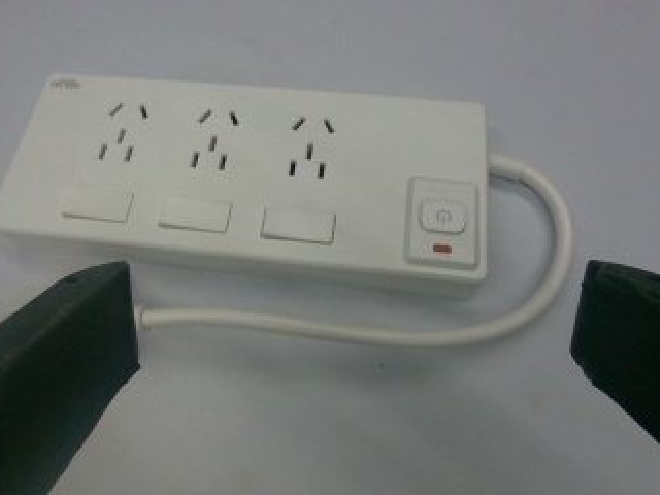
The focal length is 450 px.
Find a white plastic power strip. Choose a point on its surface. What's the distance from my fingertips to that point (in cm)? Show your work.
Where the fingertips would meet: pixel (345, 281), depth ~ 11.2 cm
White plastic power strip: pixel (310, 184), depth ~ 18.8 cm
Forward = object depth - fingertip depth = 18.8 - 11.2 = 7.6 cm
Right of the fingertips ~ -0.9 cm
Down from the fingertips ~ -3.5 cm
Distance = sqrt(forward**2 + right**2 + down**2) = sqrt(7.6**2 + (-0.9)**2 + (-3.5)**2) = 8.4 cm
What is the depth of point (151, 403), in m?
0.185
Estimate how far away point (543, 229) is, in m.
0.200
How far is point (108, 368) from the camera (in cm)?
8.1
